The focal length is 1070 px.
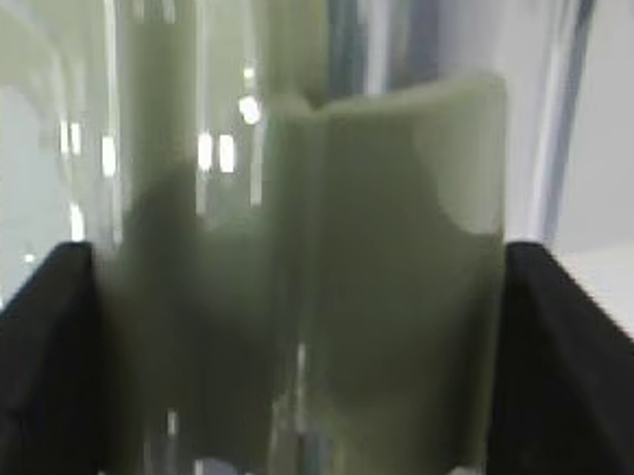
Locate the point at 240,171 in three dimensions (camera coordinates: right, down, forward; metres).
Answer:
(-0.006, -0.006, 0.089)

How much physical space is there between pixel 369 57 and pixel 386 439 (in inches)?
1.37

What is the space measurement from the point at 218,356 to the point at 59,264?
0.023 m

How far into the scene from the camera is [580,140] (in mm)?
407

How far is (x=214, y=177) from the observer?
91 millimetres

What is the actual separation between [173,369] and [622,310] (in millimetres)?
322

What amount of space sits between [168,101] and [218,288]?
0.017 meters

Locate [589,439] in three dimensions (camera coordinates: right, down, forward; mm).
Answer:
(20, 15, 83)

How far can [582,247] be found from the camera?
1.347ft

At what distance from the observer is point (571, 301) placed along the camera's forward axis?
0.102 metres

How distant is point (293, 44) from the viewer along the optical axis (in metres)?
0.085

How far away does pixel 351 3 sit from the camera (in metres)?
0.089

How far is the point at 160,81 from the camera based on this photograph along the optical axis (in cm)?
9.2

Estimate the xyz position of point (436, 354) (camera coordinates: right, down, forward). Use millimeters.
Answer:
(11, 10, 100)

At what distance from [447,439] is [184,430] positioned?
2.5 cm

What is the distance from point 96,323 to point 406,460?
32 millimetres

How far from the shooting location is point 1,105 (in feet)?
0.440

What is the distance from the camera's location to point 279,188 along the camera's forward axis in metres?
0.087
